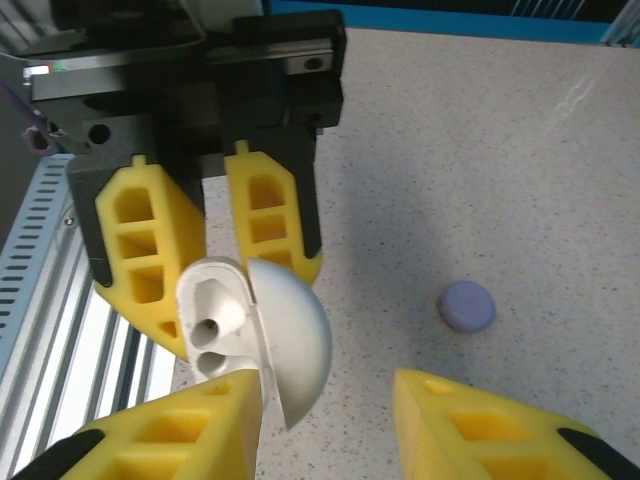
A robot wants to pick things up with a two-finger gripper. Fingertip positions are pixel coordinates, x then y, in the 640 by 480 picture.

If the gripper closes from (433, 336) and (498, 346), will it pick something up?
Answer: No

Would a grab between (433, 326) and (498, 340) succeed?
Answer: No

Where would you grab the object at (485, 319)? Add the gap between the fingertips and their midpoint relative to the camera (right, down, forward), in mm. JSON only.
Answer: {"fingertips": [[436, 282], [491, 339]], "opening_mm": 71, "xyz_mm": [135, 62, 370]}

